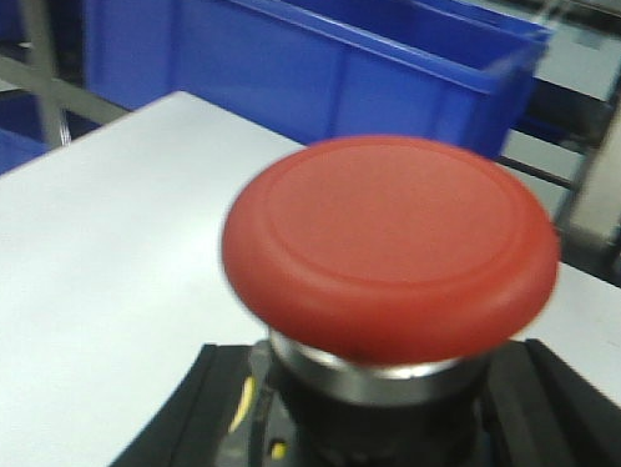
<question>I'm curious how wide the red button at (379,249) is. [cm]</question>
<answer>4.4 centimetres</answer>
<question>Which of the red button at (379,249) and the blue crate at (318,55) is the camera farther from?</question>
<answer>The blue crate</answer>
